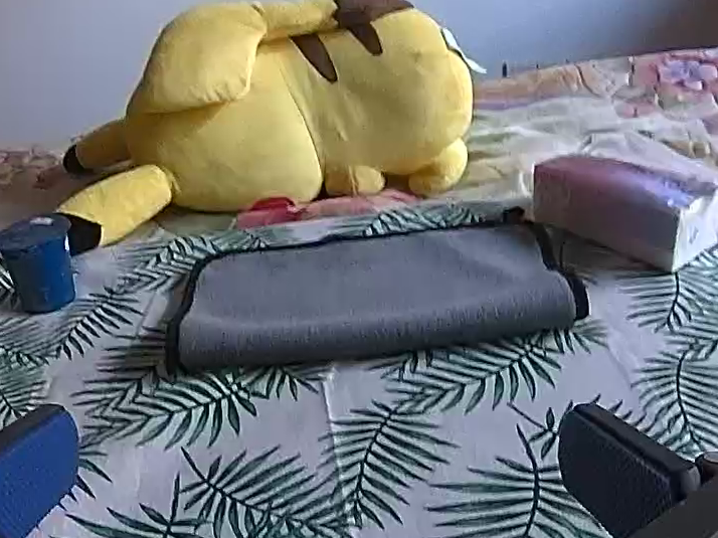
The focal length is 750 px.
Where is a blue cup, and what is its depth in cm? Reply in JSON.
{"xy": [36, 261], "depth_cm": 58.9}
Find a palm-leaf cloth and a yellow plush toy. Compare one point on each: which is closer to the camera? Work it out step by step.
Palm-leaf cloth: at (318, 478), depth ≈ 40.6 cm
Yellow plush toy: at (308, 116), depth ≈ 80.7 cm
Comparison: 40.6 < 80.7
Closer: palm-leaf cloth
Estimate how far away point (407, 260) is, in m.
0.616
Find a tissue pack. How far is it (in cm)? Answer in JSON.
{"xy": [630, 206], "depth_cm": 58.9}
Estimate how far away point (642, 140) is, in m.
0.881
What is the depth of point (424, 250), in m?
0.628
